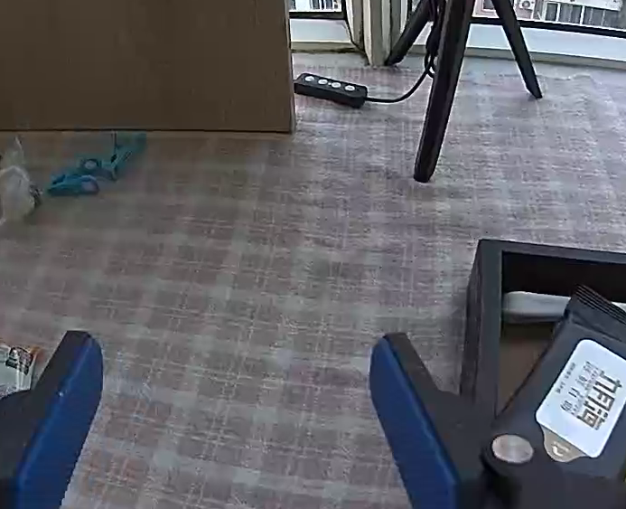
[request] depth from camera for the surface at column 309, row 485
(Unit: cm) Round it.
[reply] 28
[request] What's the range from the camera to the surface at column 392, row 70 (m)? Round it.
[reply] 0.51
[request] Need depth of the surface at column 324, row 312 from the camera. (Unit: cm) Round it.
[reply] 35
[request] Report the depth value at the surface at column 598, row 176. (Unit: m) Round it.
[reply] 0.41
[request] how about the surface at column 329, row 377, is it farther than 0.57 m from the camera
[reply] No.
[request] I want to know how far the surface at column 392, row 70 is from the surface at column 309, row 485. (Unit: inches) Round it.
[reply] 15
